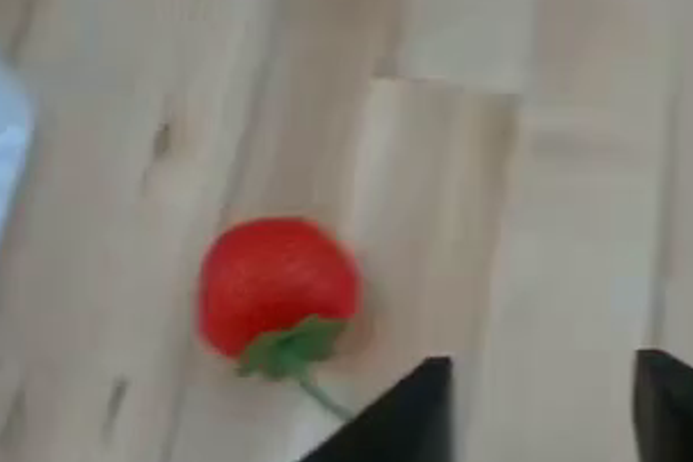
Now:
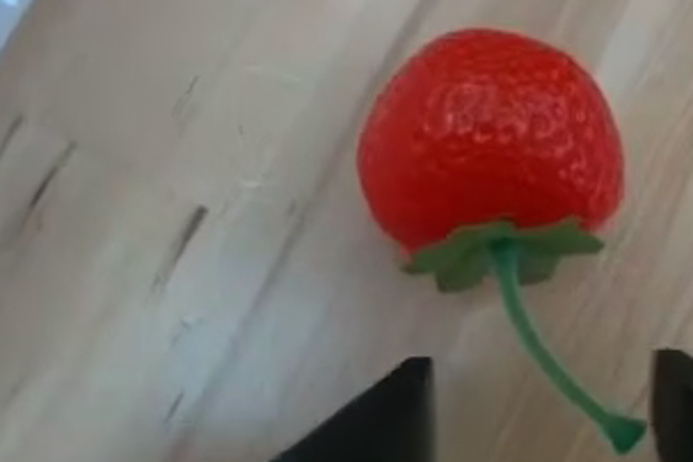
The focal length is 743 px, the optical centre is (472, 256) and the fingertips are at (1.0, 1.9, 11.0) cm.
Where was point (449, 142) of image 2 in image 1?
[239, 294]
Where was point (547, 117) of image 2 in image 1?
[292, 262]
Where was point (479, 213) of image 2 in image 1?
[271, 328]
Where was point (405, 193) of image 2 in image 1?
[225, 327]
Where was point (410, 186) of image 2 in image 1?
[227, 323]
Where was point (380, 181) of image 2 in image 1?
[211, 324]
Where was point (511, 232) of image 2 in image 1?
[293, 333]
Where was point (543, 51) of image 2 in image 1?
[283, 224]
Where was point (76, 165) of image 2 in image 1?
[35, 381]
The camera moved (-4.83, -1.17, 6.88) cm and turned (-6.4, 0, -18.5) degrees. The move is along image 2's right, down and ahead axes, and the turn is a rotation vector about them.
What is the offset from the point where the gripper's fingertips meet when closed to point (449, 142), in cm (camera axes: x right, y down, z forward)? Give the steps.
Match in image 1: (239, 294)
Lens distortion: small
Corrected for the turn = (239, 294) rotated by (6.4, 0, 18.5) degrees = (251, 136)
Shift in x = 251 - 449 = -198 px
Pixels from centre = 251 - 472 = -221 px
Depth = (focal length · move right - pixels from centre · move ahead) / shift = (743 · (-4.83) - (-221) · 6.88) / (-198) = (-3588.69 - (-1520.48)) / (-198) = -2068.21 / (-198) = 10.4 cm
Right of the camera = (x - centre x) · depth / focal length = (449 - 472) · 10.4 / 743 = -0.3 cm
Down from the camera = (y - centre y) · depth / focal length = (142 - 256) · 10.4 / 743 = -1.6 cm
Offset = (right, down, depth) - fingertips = (-0.3, -1.6, 10.4) - (1.0, 1.9, 11.0) = (-1.3, -3.5, -0.6) cm
Between the fingers? no
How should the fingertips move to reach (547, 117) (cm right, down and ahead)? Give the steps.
Match in image 1: (292, 262)
Lens distortion: small
Corrected for the turn = (292, 262) rotated by (6.4, 0, 18.5) degrees = (311, 122)
Shift in x = 311 - 547 = -236 px
Pixels from centre = 311 - 472 = -161 px
Depth = (focal length · move right - pixels from centre · move ahead) / shift = (743 · (-4.83) - (-161) · 6.88) / (-236) = (-3588.69 - (-1107.68)) / (-236) = -2481.01 / (-236) = 10.5 cm
Right of the camera = (x - centre x) · depth / focal length = (547 - 472) · 10.5 / 743 = 1.1 cm
Down from the camera = (y - centre y) · depth / focal length = (117 - 256) · 10.5 / 743 = -2.0 cm
Offset = (right, down, depth) - fingertips = (1.1, -2.0, 10.5) - (1.0, 1.9, 11.0) = (0.1, -3.9, -0.5) cm
Between the fingers? no
